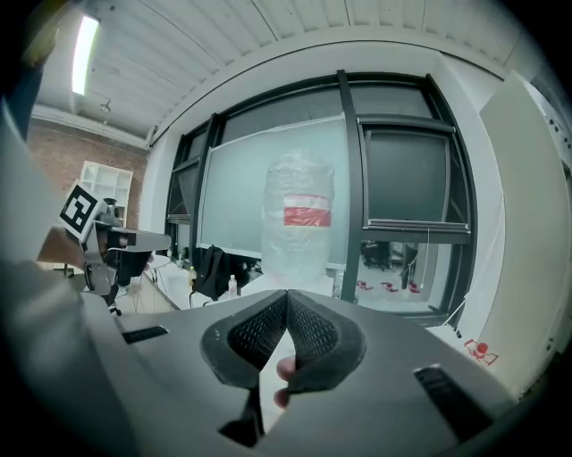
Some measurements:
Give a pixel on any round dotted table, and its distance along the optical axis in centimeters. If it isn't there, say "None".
None

